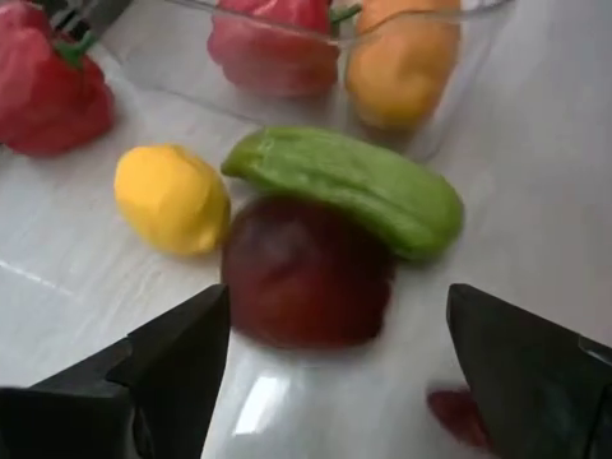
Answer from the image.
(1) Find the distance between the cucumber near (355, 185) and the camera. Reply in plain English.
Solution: The camera is separated from the cucumber near (355, 185) by 0.194 meters.
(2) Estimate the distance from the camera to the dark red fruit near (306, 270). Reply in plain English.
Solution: The dark red fruit near (306, 270) has a depth from the camera of 0.153 meters.
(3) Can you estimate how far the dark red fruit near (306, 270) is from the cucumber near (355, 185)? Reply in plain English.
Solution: The cucumber near (355, 185) and the dark red fruit near (306, 270) sit about 0.059 meters from each other.
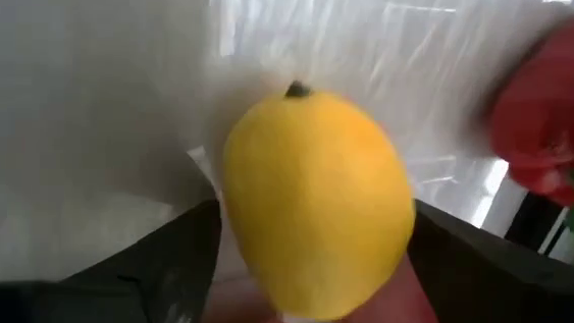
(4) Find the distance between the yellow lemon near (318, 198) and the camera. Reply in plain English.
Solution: The camera is separated from the yellow lemon near (318, 198) by 0.073 meters.
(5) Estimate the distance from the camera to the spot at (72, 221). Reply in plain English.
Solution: The spot at (72, 221) has a depth from the camera of 0.093 meters.
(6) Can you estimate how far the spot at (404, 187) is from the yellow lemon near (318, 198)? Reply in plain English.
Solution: The yellow lemon near (318, 198) and the spot at (404, 187) sit about 0.026 meters from each other.
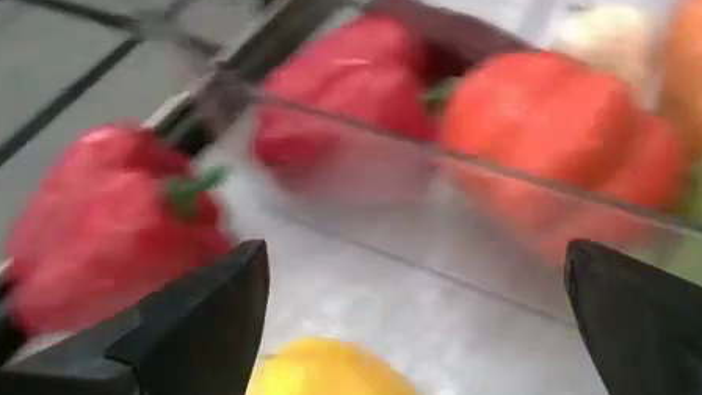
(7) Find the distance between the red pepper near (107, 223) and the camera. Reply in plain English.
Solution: The camera is separated from the red pepper near (107, 223) by 0.165 meters.
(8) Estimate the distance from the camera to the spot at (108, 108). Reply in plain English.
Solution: The spot at (108, 108) has a depth from the camera of 1.649 meters.
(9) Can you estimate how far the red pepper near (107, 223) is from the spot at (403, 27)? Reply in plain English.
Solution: The spot at (403, 27) and the red pepper near (107, 223) sit about 0.126 meters from each other.
